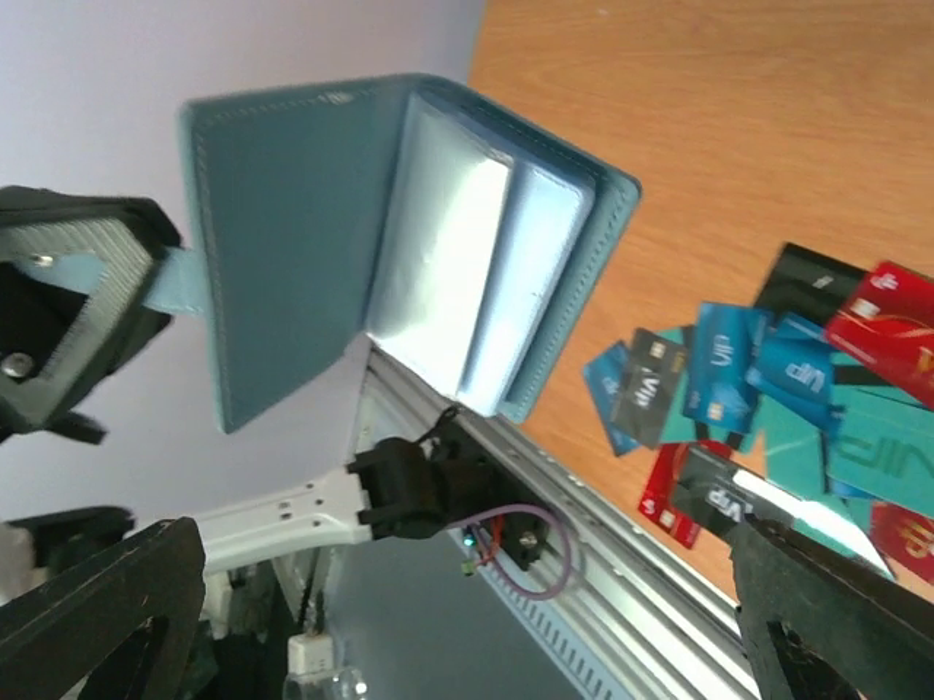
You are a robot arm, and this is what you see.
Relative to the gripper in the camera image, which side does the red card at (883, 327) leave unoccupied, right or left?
left

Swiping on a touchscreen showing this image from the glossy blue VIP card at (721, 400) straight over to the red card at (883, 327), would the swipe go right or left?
right

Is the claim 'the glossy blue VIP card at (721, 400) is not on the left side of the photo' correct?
yes

